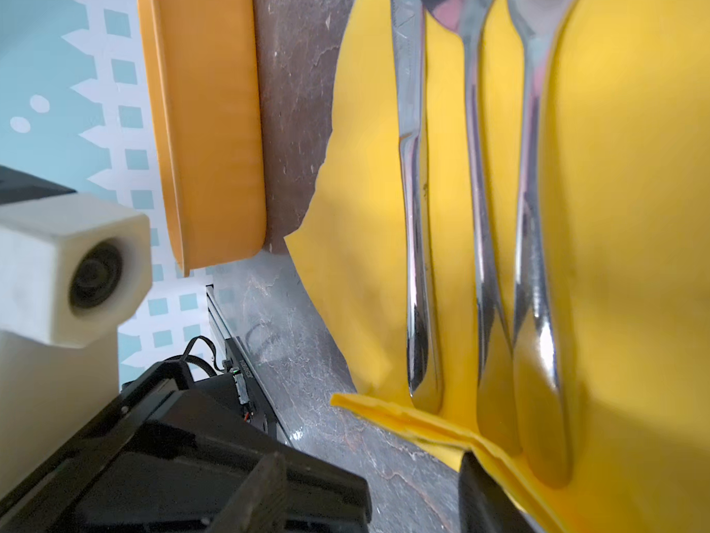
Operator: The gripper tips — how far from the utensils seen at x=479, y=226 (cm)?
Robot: 7.4 centimeters.
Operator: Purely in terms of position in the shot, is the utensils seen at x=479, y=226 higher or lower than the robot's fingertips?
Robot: Higher.
